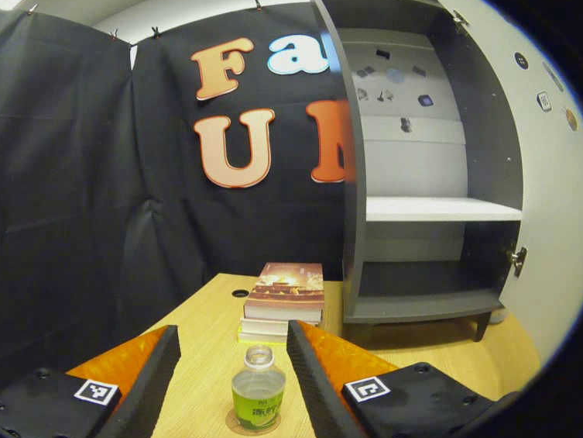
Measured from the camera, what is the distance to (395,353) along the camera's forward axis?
0.441m

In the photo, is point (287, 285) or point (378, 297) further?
point (287, 285)

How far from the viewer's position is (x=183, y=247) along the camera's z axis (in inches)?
38.65

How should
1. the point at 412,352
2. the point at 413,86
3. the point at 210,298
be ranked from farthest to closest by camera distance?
1. the point at 210,298
2. the point at 413,86
3. the point at 412,352

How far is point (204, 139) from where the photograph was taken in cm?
84.2

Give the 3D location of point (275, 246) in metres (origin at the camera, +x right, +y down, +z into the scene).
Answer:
(-0.057, 0.116, 0.901)

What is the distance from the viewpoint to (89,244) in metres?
0.622

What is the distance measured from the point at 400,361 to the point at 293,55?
1.076 meters

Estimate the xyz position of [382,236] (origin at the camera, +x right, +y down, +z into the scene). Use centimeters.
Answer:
(24.5, 5.3, 63.3)

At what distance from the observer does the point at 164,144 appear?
85.9 cm

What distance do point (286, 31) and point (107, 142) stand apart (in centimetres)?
86.2

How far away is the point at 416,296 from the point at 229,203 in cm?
71.5

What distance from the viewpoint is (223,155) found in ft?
2.777

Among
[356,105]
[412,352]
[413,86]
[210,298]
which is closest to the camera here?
[356,105]

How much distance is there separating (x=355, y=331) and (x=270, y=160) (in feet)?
2.115

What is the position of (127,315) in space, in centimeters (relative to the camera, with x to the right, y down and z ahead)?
(-62.0, 45.2, 75.0)

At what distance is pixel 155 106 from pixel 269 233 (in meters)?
0.756

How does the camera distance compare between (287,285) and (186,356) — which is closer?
(186,356)

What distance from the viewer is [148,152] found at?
33.07 inches

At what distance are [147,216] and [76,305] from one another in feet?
1.660

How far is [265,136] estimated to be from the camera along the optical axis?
0.800m

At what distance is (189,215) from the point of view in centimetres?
96.1

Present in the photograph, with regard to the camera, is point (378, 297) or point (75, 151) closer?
point (378, 297)
